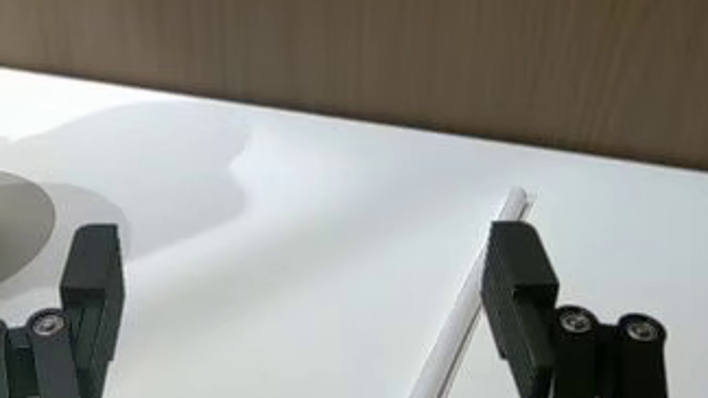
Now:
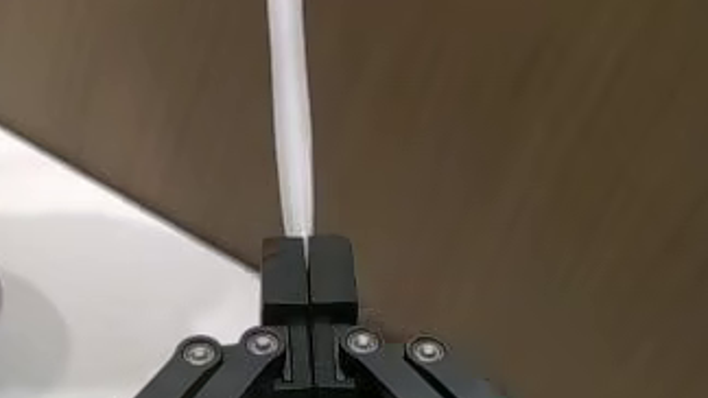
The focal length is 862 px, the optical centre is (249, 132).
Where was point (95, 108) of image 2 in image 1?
[72, 15]
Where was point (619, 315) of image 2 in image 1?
[606, 18]
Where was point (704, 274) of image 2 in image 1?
out of view
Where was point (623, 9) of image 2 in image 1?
out of view
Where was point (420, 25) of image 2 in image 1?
out of view
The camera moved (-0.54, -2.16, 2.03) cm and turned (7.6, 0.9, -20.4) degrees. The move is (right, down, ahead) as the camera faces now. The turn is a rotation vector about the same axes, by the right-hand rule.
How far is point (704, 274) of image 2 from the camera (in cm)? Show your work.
Match in image 1: out of view, so can't triangulate
Depth by eye ≈ 34.4 cm
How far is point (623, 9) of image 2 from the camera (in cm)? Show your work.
Match in image 1: out of view, so can't triangulate
Depth by eye ≈ 33.7 cm
